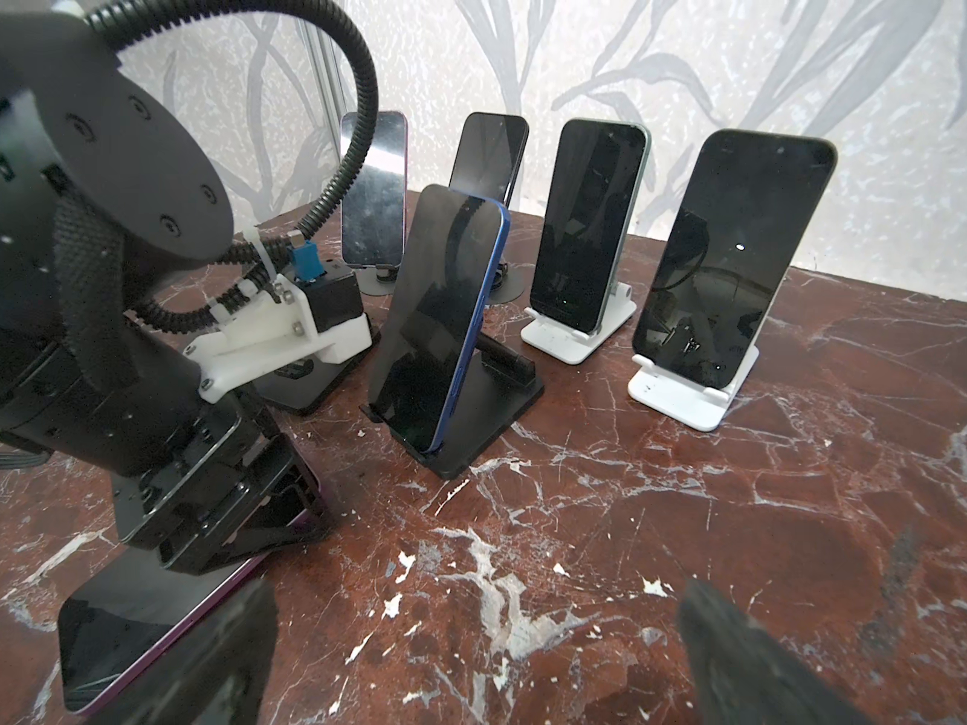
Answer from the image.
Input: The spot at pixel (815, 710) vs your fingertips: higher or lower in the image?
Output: The spot at pixel (815, 710) is lower in the image.
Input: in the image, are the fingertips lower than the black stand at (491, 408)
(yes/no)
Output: Yes.
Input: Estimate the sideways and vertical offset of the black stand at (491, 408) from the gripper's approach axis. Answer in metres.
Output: Shift 0.011 metres to the right and 0.083 metres down.
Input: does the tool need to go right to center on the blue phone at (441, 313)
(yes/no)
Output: no
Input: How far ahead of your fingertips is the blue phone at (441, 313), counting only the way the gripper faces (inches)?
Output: 6.7 inches.
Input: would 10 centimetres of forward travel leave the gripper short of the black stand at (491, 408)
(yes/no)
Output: yes
